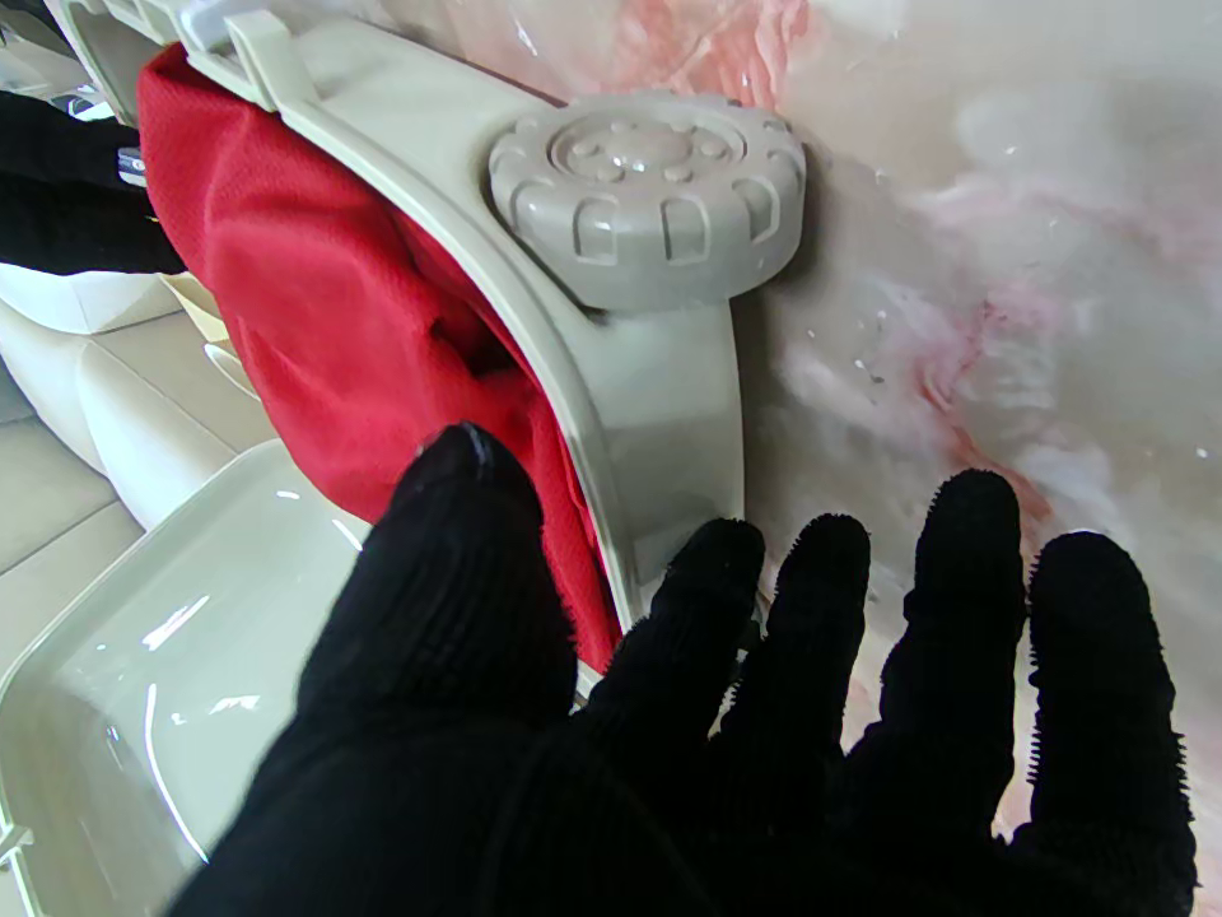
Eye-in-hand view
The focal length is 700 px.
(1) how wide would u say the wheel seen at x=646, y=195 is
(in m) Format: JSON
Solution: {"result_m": 0.056}
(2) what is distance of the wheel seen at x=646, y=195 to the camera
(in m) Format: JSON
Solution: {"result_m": 0.116}
